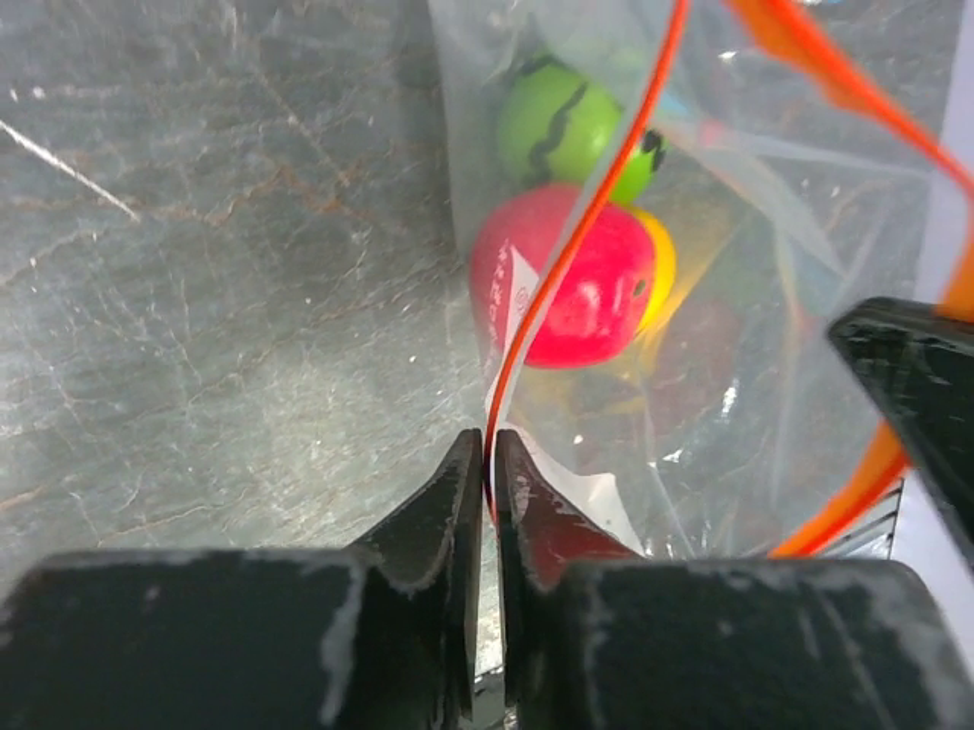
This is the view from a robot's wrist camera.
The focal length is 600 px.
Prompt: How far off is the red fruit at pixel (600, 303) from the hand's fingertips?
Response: 0.105 metres.

